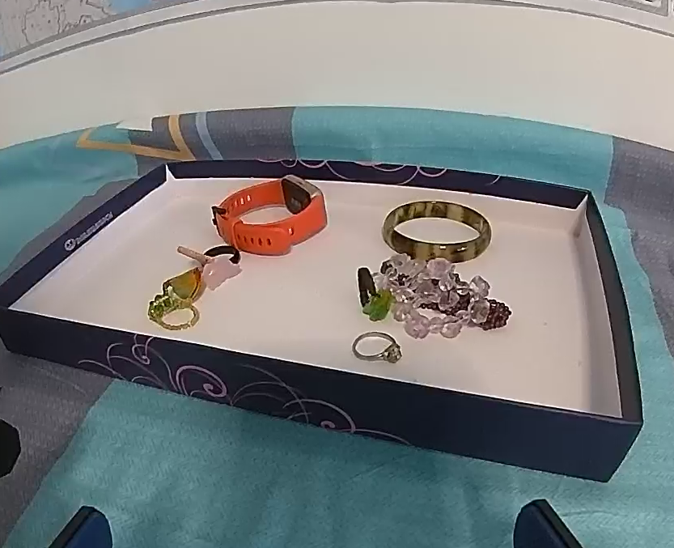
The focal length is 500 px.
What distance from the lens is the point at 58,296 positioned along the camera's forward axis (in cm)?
25.8

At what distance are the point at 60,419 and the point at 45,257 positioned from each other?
0.377 ft

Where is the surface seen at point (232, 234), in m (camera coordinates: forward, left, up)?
(0.277, 0.058, 0.023)

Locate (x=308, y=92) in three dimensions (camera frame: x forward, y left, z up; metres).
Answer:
(0.403, 0.022, 0.156)

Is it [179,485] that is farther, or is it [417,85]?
[417,85]

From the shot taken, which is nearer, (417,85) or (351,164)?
(351,164)

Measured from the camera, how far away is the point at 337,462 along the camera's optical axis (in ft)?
0.526

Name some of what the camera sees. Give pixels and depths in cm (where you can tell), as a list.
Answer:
- small silver ring [375, 346]
- brown-green bangle [434, 229]
- dark blue tray [306, 396]: 16.5 cm
- orange watch [273, 214]

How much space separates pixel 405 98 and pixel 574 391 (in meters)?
0.279

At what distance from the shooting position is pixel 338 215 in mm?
312

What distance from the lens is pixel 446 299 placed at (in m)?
0.213

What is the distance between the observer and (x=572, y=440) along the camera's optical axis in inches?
5.42

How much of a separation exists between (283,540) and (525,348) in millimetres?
129

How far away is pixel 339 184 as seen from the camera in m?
0.323

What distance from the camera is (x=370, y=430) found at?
165mm

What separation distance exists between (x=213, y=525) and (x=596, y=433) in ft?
0.414

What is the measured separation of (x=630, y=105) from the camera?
0.325 m
